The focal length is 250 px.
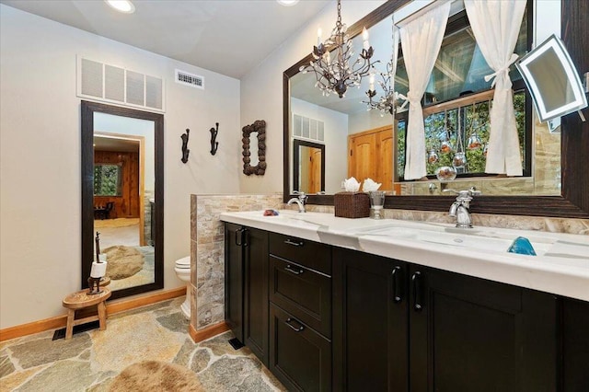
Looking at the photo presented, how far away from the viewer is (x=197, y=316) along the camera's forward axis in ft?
6.31

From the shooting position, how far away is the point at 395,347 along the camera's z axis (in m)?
0.87

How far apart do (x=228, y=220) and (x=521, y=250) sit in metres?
1.65

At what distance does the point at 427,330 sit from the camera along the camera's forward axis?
79 centimetres

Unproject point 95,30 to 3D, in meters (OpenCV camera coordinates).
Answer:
(-1.82, -1.51, 2.28)

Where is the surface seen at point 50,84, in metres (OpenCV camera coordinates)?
(-2.09, -0.95, 2.13)

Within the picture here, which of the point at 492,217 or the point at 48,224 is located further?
the point at 48,224

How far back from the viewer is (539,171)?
106cm

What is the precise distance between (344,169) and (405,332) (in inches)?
48.8

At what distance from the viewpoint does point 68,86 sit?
2203 millimetres

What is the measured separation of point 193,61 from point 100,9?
2.91ft

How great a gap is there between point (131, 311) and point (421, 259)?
2737mm

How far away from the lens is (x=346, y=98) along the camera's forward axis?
183 cm

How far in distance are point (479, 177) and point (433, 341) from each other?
86 centimetres

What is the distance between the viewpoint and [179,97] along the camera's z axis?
9.12 ft

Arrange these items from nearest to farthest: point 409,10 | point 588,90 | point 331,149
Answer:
point 588,90 → point 409,10 → point 331,149

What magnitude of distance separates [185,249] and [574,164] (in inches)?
120

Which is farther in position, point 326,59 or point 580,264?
point 326,59

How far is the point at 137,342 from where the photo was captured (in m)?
1.89

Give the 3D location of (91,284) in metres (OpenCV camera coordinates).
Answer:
(-1.76, 0.77, 2.16)

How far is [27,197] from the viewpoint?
80.2 inches

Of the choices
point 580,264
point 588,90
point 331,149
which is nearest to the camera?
point 580,264
